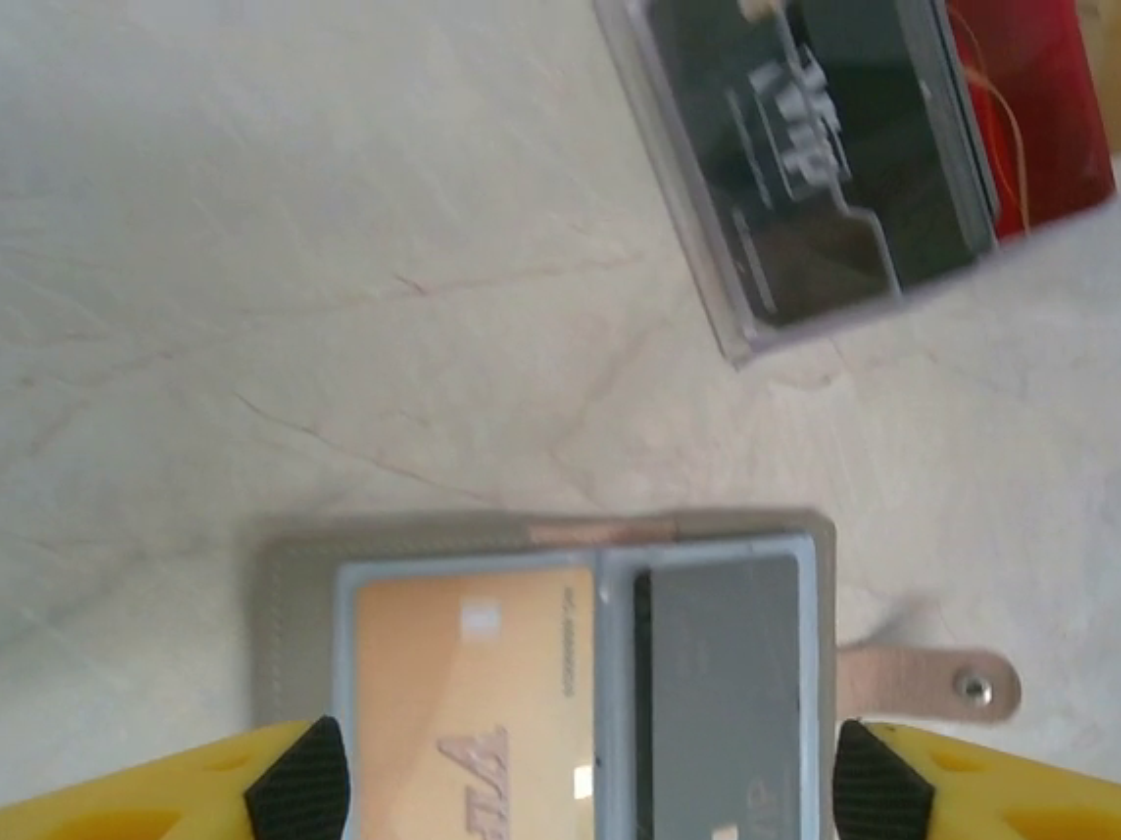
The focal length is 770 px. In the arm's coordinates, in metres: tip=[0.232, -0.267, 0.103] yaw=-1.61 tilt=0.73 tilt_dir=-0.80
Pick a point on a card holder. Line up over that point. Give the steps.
Card holder: pixel (304, 613)
Where the gripper would land: (390, 659)
Error right in the image ≈ -0.016 m
Error up in the image ≈ 0.010 m
Image right, in the arm's axes = (cos(yaw), sin(yaw)) = (cos(-1.61), sin(-1.61)) = (-0.039, -0.999)
Image up, in the arm's axes = (-sin(yaw), cos(yaw)) = (0.999, -0.039)
Move = error right × image right + error up × image up = -0.016 × (-0.039, -0.999) + 0.010 × (0.999, -0.039) = (0.011, 0.016) m
New position = tip + move = (0.232, -0.267) + (0.011, 0.016) = (0.243, -0.251) m
Distance to move = √(0.011² + 0.016²) = 0.019 m
Lined up to begin with (within 0.02 m)? 0.019 < 0.02, so yes
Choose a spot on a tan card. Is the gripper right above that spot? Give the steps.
Tan card: pixel (469, 745)
Where the gripper would land: (390, 659)
Error right in the image ≈ 0.017 m
Error up in the image ≈ -0.020 m
Image right, in the arm's axes = (cos(yaw), sin(yaw)) = (cos(-1.61), sin(-1.61)) = (-0.039, -0.999)
Image up, in the arm's axes = (-sin(yaw), cos(yaw)) = (0.999, -0.039)
Move = error right × image right + error up × image up = 0.017 × (-0.039, -0.999) + (-0.020) × (0.999, -0.039) = (-0.021, -0.016) m
New position = tip + move = (0.232, -0.267) + (-0.021, -0.016) = (0.211, -0.283) m
Distance to move = √((-0.021)² + (-0.016)²) = 0.026 m
Lined up (within 0.02 m)? 0.026 ≥ 0.02, so no
